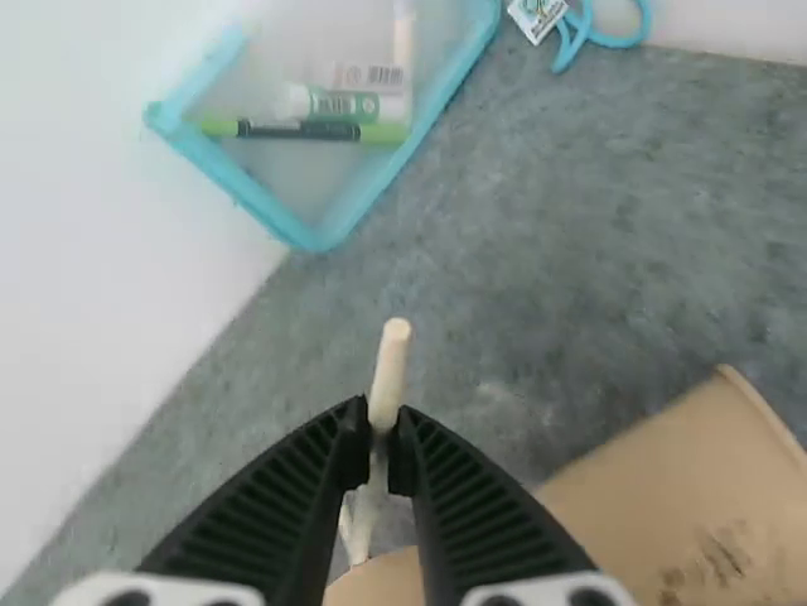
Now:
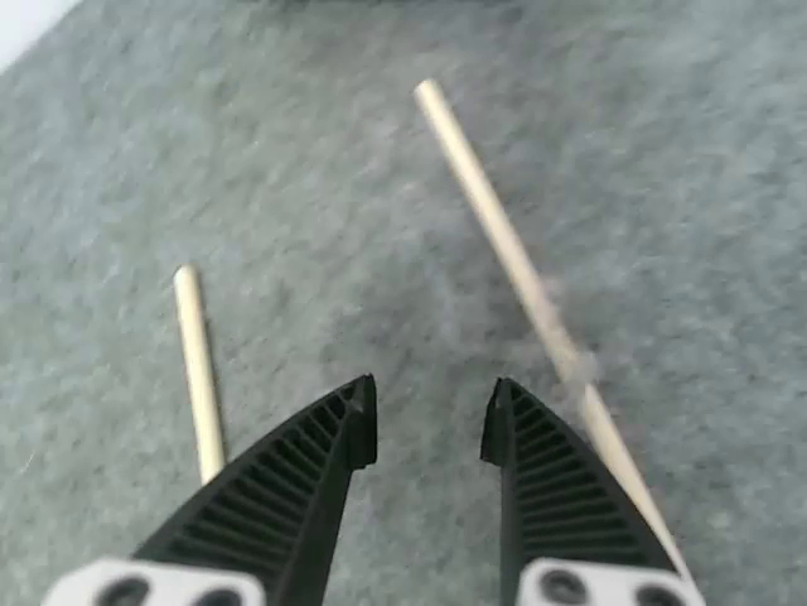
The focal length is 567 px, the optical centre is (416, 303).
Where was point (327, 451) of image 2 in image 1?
on the gripper
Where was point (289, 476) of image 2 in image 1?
on the gripper
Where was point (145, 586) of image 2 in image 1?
on the gripper
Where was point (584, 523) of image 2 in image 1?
on the gripper
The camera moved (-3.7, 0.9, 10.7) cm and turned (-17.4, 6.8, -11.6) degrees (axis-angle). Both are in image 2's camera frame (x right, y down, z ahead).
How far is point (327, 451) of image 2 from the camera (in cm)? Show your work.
Same point in image 1: it moves with the camera, so can't triangulate
Depth by eye ≈ 10.8 cm
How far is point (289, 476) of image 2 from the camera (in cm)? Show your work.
Same point in image 1: it moves with the camera, so can't triangulate
Depth by eye ≈ 9.7 cm
